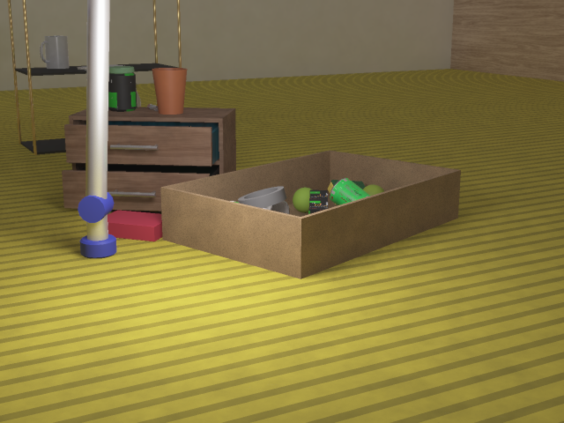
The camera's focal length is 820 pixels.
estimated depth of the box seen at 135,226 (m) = 1.81
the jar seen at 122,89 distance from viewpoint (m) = 2.16
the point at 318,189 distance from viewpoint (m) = 2.21
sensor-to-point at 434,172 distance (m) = 2.01
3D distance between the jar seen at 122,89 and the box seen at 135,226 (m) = 0.50
